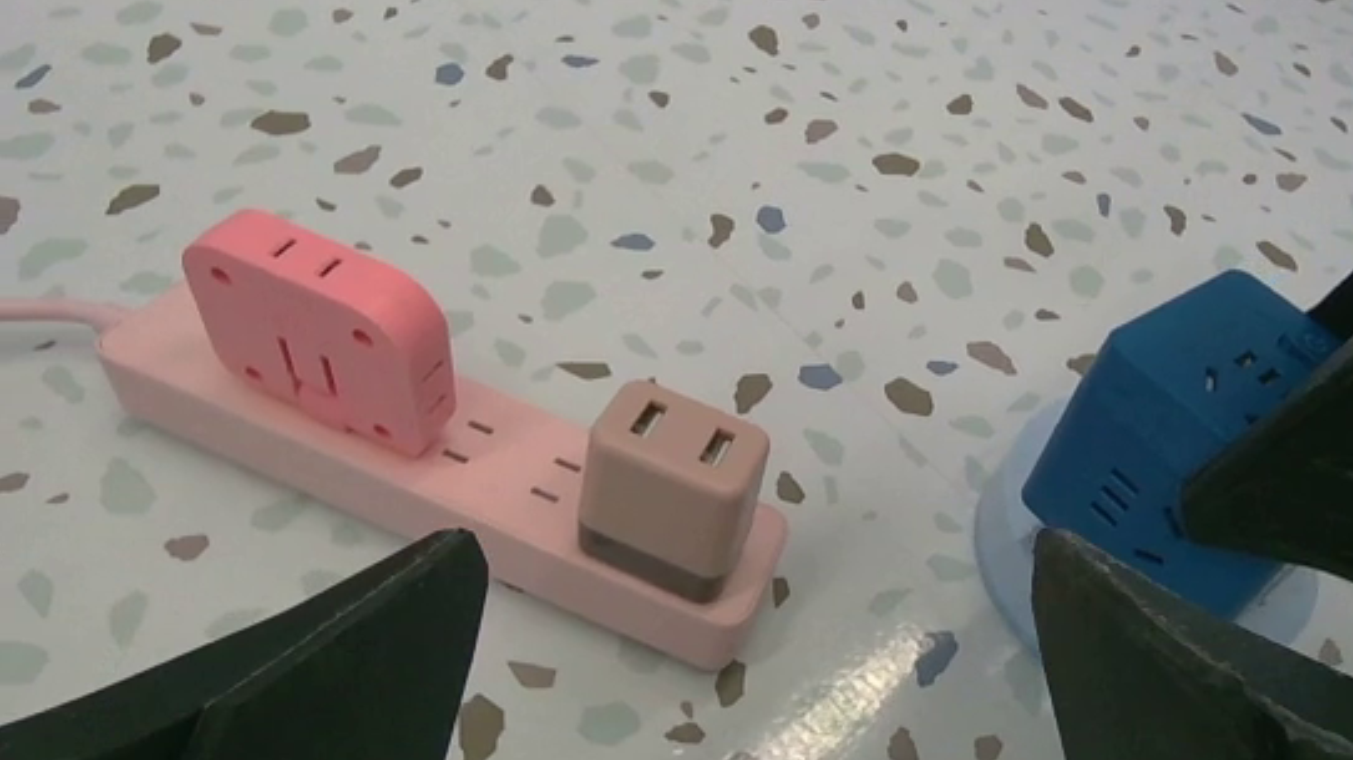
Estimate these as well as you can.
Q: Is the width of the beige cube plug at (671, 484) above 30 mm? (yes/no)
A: yes
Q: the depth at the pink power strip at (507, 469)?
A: approximately 268 mm
